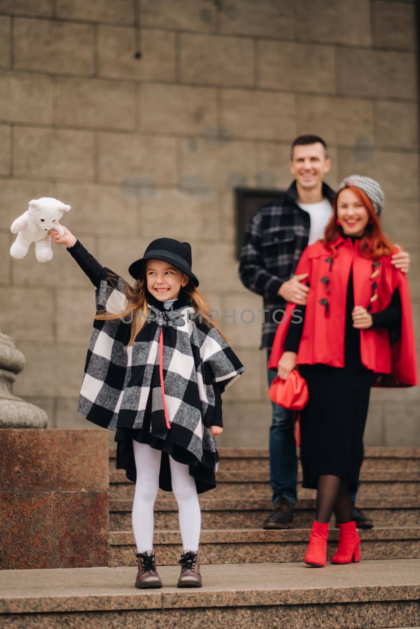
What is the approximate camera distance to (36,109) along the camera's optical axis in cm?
1608

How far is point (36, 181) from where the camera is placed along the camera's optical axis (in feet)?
52.4

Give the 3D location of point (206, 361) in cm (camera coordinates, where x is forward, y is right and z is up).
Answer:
(797, -2, -22)

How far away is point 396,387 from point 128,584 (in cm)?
256

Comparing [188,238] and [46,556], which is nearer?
[46,556]

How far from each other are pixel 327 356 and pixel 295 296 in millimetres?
641

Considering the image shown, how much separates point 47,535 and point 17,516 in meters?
0.19

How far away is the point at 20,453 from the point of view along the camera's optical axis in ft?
29.2

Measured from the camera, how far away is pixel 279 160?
17.1m

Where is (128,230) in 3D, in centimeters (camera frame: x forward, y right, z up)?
(1628, -79, 82)

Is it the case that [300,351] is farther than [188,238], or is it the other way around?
[188,238]

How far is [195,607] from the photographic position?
23.3 ft

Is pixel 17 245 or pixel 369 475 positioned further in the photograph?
pixel 369 475

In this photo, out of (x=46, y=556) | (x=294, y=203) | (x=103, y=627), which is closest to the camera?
(x=103, y=627)

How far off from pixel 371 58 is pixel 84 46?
3.20 meters

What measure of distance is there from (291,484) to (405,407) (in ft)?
23.0

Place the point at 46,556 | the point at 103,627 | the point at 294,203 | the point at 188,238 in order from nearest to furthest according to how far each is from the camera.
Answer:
the point at 103,627
the point at 46,556
the point at 294,203
the point at 188,238

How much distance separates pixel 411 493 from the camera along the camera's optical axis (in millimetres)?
11341

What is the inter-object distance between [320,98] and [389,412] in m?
3.34

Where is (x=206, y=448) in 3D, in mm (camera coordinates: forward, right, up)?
(7821, -15, -627)

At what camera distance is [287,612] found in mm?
7296

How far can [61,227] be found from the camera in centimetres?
792

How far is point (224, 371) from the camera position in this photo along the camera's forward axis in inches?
314
